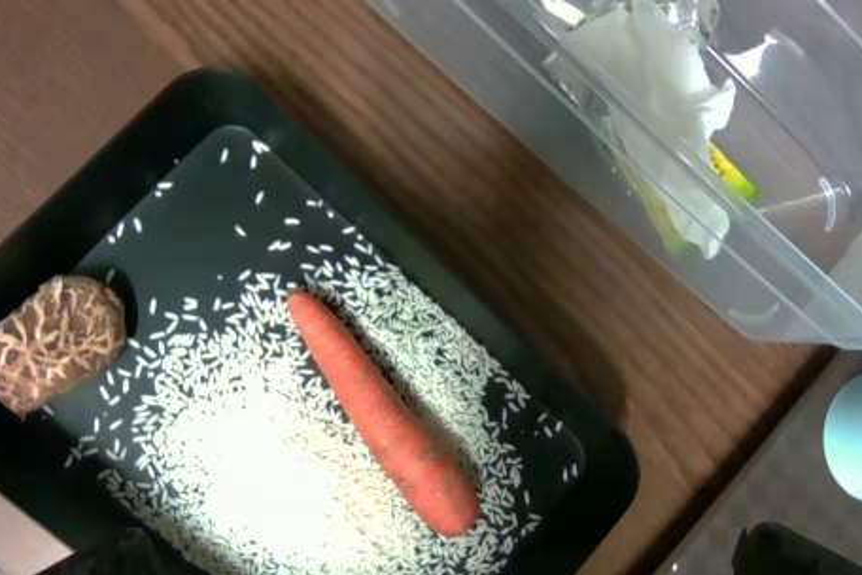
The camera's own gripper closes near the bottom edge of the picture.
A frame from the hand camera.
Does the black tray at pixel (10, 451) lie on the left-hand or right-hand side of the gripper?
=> Pretty sure it's left.
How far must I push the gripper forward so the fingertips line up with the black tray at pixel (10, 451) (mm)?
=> The black tray at pixel (10, 451): 143 mm.
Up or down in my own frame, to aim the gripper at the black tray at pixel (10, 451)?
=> Go down.
